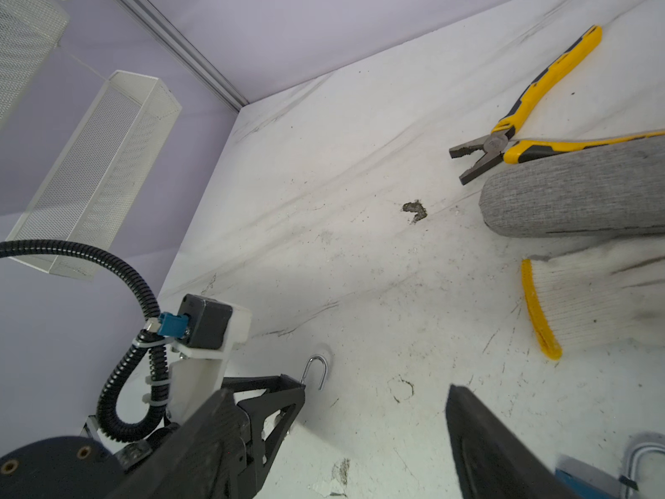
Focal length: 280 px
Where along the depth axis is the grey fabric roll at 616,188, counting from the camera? 185 mm
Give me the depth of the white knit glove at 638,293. 176 mm
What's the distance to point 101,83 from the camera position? 526 mm
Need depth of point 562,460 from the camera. 184 mm
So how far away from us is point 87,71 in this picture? 509 mm
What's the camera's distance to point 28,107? 460 mm
